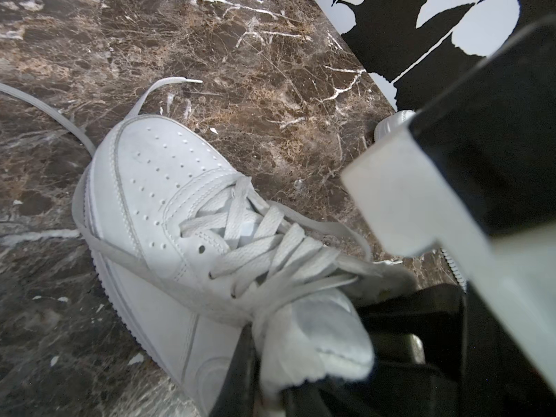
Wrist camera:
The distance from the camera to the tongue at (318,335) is 7.4 centimeters.
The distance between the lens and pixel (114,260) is 12.0 centimeters.
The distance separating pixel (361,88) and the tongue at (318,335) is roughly 43.1 centimeters.
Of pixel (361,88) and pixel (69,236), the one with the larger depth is pixel (361,88).
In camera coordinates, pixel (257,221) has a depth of 12.7 centimeters.
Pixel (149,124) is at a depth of 14.6 centimeters.
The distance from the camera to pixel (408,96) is 48.8 centimeters.
